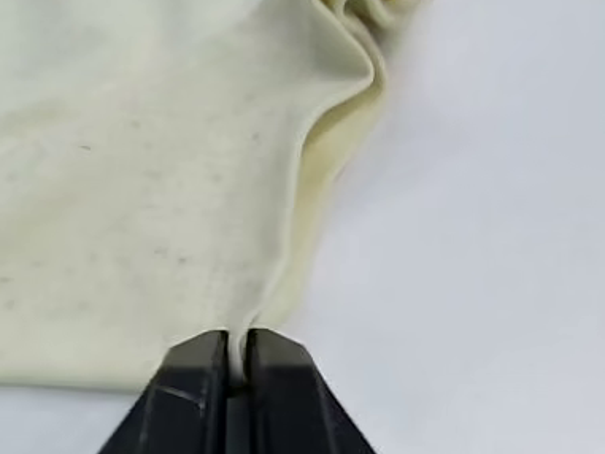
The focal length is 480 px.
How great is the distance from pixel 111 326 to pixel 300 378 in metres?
0.053

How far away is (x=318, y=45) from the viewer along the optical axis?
139mm

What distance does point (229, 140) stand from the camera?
13.1cm

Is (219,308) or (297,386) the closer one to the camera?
(297,386)

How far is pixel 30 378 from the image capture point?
0.332ft

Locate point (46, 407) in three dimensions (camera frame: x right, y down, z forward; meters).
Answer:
(-0.058, 0.041, 0.099)

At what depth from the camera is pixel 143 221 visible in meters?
0.119

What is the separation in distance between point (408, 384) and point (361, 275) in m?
0.026

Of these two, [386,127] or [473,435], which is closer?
[473,435]

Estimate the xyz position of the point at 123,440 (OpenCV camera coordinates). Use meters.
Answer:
(-0.024, 0.028, 0.059)

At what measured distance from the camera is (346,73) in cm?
13.5

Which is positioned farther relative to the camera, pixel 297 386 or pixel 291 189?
pixel 291 189

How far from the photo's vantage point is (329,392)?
2.83 inches

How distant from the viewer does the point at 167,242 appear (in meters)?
0.115

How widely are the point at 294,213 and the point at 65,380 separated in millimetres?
66

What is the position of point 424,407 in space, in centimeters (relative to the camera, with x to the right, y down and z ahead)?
(2.4, 3.6, 9.5)

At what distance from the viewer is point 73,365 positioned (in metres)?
0.099

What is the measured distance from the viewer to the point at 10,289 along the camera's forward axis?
0.110 metres

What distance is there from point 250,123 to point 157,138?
26 mm

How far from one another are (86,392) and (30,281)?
3.2 centimetres
